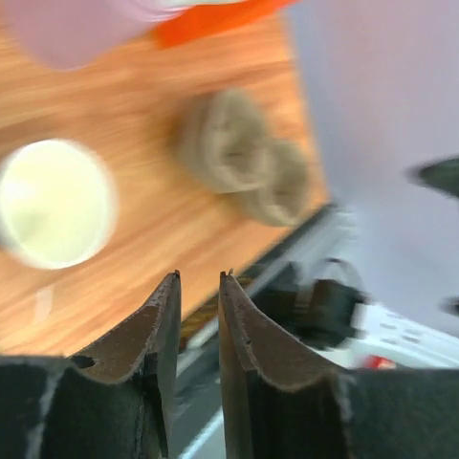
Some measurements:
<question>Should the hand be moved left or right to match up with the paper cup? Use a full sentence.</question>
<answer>For alignment with the paper cup, the direction of travel is left.</answer>
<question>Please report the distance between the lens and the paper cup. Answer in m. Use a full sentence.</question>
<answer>The distance from the camera to the paper cup comes out to 0.305m.</answer>
